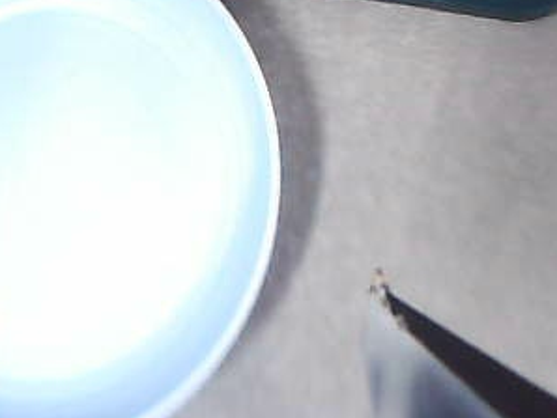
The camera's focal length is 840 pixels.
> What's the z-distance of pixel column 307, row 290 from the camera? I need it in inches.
Approx. 11.6 in.
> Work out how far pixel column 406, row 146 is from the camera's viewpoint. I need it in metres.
Approx. 0.294 m.
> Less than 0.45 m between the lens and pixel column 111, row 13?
Yes.
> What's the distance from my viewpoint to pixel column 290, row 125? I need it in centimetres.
Approx. 30.1 cm.
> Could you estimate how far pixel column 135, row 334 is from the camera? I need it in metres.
Approx. 0.303 m.
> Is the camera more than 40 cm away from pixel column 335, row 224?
No.
